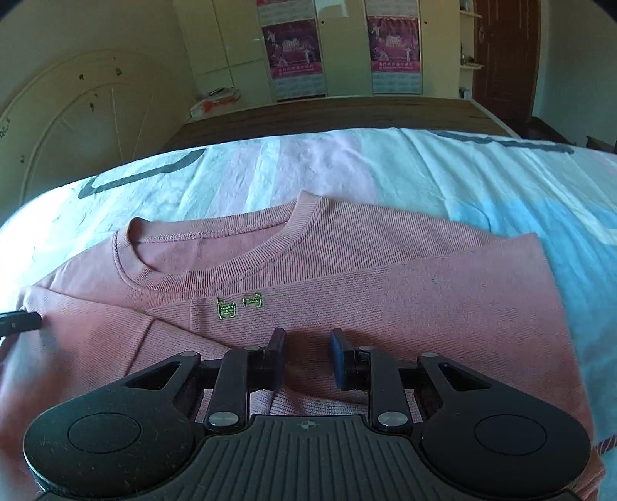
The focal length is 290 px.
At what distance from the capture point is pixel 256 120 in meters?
1.49

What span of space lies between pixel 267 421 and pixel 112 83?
162.6 centimetres

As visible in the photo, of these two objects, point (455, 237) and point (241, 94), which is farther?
point (241, 94)

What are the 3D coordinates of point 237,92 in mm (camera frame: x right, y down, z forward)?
(-562, -1374, 1926)

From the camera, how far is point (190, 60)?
5.666 feet

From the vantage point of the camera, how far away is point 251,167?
0.31 meters

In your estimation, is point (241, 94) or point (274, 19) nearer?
point (274, 19)

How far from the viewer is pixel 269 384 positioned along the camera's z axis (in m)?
0.09

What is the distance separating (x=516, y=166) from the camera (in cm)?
25.0

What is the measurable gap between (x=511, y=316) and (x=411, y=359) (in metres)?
0.07

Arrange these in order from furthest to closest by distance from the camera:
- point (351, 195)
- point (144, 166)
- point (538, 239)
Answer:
point (144, 166) > point (351, 195) > point (538, 239)

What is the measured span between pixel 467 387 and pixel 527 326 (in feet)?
0.36

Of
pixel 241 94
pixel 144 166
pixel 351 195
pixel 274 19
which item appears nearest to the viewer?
pixel 351 195

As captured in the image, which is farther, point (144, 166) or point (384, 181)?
point (144, 166)

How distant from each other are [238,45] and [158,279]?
2269 mm

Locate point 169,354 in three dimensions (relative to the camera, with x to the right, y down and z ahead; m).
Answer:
(-0.086, 0.055, 0.159)

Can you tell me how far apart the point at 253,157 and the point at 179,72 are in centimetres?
201.7

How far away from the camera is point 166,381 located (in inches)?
2.97

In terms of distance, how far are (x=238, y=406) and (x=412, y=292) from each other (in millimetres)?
135

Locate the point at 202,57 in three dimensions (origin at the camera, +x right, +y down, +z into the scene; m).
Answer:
(-0.833, -1.646, 1.711)

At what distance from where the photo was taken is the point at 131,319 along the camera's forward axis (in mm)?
176

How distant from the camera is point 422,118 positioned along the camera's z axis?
4.035ft

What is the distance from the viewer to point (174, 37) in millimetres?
1452
